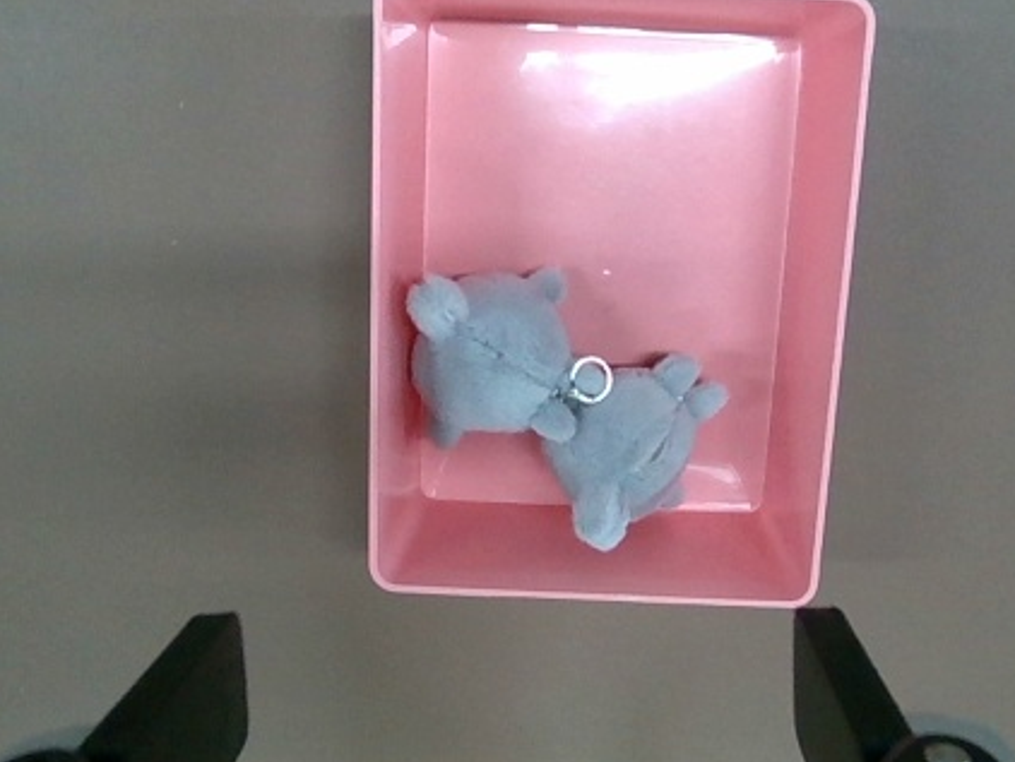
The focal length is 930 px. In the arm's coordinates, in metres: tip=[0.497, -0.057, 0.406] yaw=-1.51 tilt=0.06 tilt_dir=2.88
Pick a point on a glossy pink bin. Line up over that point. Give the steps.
Glossy pink bin: at (648, 138)
Spot straight below the gripper: (568, 271)
Offset right in the picture ≈ 0.048 m
Offset up in the picture ≈ 0.080 m
Picture right, in the arm's axes = (cos(yaw), sin(yaw)) = (cos(-1.51), sin(-1.51)) = (0.061, -0.998)
Picture up, in the arm's axes = (-sin(yaw), cos(yaw)) = (0.998, 0.061)
Move = offset right × picture right + offset up × picture up = 0.048 × (0.061, -0.998) + 0.080 × (0.998, 0.061) = (0.083, -0.043) m
New position = tip + move = (0.497, -0.057) + (0.083, -0.043) = (0.580, -0.100) m
Length of the move = √(0.083² + (-0.043)²) = 0.093 m
Lined up before moving (within 0.02 m)? 0.093 ≥ 0.02, so no
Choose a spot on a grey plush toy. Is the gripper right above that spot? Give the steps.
Grey plush toy: at (619, 465)
Spot straight below the gripper: (568, 271)
Offset right in the picture ≈ 0.028 m
Offset up in the picture ≈ -0.098 m
Picture right, in the arm's axes = (cos(yaw), sin(yaw)) = (cos(-1.51), sin(-1.51)) = (0.061, -0.998)
Picture up, in the arm's axes = (-sin(yaw), cos(yaw)) = (0.998, 0.061)
Move = offset right × picture right + offset up × picture up = 0.028 × (0.061, -0.998) + (-0.098) × (0.998, 0.061) = (-0.096, -0.034) m
New position = tip + move = (0.497, -0.057) + (-0.096, -0.034) = (0.401, -0.091) m
Length of the move = √((-0.096)² + (-0.034)²) = 0.102 m
Lined up (within 0.02 m)? 0.102 ≥ 0.02, so no
